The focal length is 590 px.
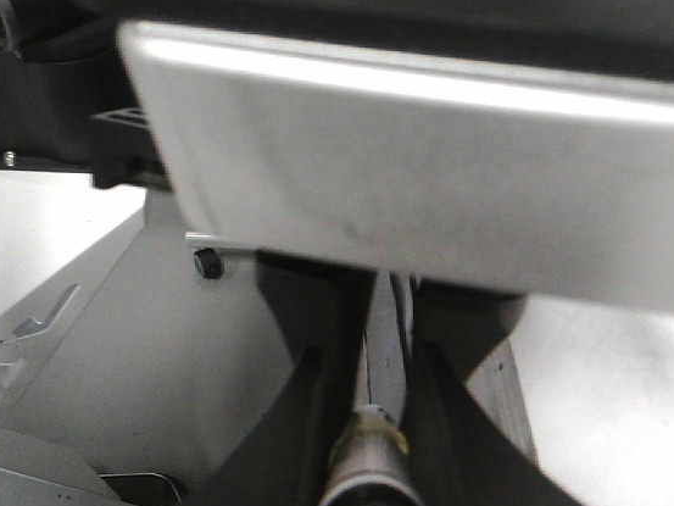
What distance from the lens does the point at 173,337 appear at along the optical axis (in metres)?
1.19

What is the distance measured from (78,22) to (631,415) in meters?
0.34

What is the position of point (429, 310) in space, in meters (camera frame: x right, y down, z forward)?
(0.021, 0.013, 0.137)

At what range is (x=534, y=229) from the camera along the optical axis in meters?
0.06

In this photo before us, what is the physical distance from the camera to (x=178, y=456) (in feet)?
3.42

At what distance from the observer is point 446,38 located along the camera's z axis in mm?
46

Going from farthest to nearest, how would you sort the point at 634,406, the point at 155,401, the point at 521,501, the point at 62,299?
the point at 155,401 > the point at 62,299 > the point at 634,406 > the point at 521,501

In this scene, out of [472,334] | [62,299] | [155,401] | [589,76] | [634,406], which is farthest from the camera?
[155,401]

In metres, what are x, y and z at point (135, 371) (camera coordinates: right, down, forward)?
(-0.372, 0.218, 1.139)

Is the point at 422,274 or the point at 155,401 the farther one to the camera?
the point at 155,401

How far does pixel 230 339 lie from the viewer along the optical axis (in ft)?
3.91

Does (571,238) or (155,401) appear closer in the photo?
(571,238)

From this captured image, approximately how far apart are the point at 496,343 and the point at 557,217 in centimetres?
8.9

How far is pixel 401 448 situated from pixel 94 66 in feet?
1.13

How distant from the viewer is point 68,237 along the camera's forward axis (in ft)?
1.29

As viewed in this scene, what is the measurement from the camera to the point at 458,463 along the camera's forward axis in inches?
2.93

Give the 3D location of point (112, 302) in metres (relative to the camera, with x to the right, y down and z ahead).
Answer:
(-0.446, 0.099, 1.220)

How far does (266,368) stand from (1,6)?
3.007 feet

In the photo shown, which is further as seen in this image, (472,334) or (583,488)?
(583,488)

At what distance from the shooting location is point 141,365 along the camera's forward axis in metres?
1.15

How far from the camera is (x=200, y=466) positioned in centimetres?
103.4

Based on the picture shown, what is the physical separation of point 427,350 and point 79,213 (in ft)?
1.12
